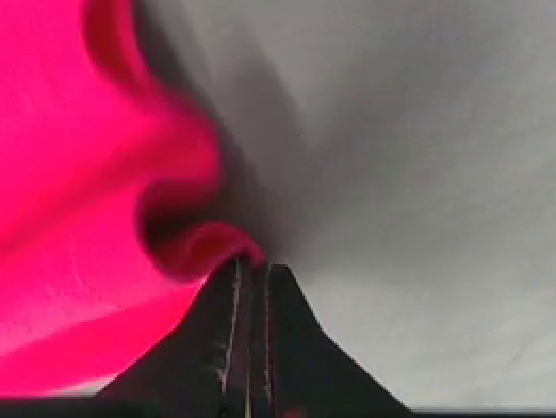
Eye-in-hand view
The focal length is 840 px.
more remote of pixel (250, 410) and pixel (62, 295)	Pixel (62, 295).
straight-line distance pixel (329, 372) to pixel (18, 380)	10.8cm.
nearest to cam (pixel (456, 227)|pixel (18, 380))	Pixel (456, 227).
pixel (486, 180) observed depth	13.7cm.
